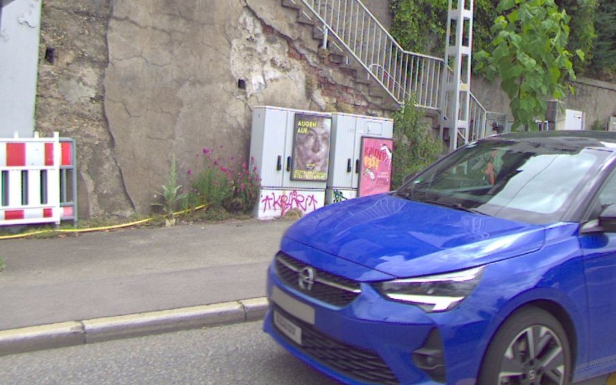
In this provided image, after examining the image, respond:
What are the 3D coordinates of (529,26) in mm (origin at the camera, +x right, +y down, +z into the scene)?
(4023, -2906, 12081)

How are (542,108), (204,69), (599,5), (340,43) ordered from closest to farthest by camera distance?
(204,69) → (340,43) → (542,108) → (599,5)

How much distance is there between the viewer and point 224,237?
7.29 metres

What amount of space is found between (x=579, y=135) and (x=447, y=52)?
5.25 metres

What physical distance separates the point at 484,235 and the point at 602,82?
15.4 metres

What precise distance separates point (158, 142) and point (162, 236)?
1.64 m

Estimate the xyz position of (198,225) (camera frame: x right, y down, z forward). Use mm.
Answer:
(-1306, 375, 7994)

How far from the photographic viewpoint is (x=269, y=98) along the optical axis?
30.9 ft

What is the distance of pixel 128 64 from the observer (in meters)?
8.10

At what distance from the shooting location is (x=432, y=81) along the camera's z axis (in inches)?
541

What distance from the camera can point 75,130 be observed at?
7700 mm

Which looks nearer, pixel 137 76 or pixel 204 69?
pixel 137 76

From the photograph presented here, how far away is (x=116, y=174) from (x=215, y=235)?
63.0 inches

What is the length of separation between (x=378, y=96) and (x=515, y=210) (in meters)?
6.78

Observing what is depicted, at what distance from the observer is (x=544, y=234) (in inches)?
142

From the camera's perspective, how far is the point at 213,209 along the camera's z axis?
340 inches

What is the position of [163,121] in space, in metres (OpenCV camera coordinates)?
(-1.84, -0.86, 8.42)

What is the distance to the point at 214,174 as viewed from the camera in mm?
8664

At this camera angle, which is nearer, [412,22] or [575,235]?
[575,235]

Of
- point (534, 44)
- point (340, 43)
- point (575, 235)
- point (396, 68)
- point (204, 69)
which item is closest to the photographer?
point (575, 235)

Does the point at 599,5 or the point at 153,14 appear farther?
the point at 599,5

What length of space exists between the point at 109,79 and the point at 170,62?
0.85m

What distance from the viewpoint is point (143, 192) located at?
8240mm
